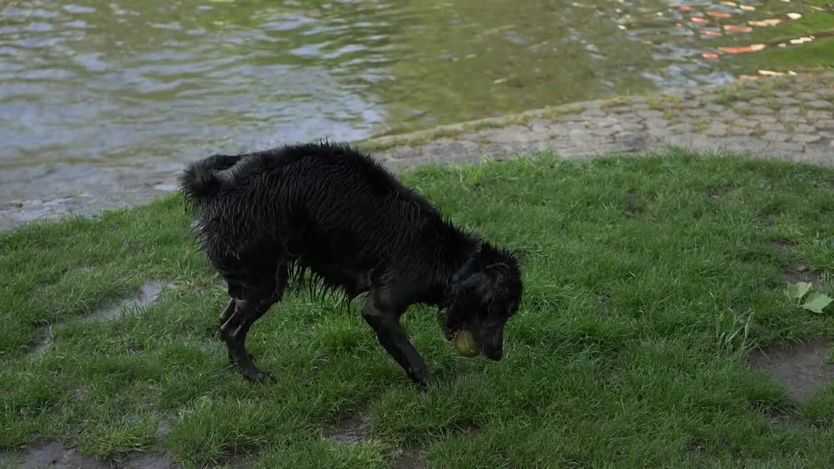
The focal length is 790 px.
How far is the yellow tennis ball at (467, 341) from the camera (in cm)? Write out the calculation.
Edge pixels: (459, 331), (471, 356)
Real size ~ 14.7 cm
Size in pixels = sqrt((471 - 459)**2 + (356 - 331)**2) = 28 px
Depth = focal length * real size / size in pixels = 790 * 14.7 / 28 = 414.8 cm
